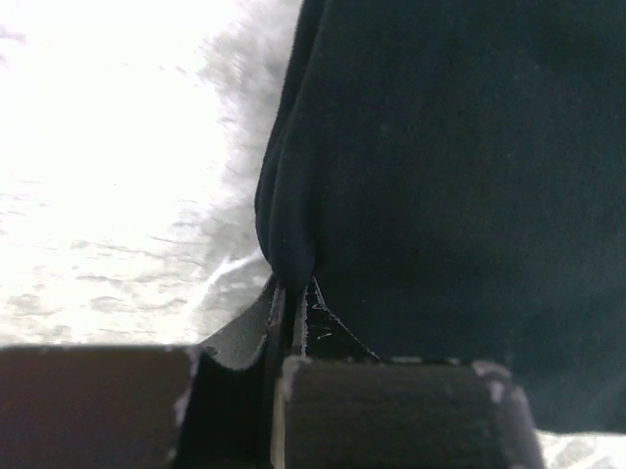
The range from the camera to the spot at (33,114) is 11.7 centimetres.
Of the pair the spot at (579,252) and the spot at (481,69), the one farther out is the spot at (579,252).
Looking through the camera, the spot at (345,103) is about 12.4 centimetres away.
Between the spot at (582,92) and the spot at (447,286), the one that comes first in depth is the spot at (582,92).
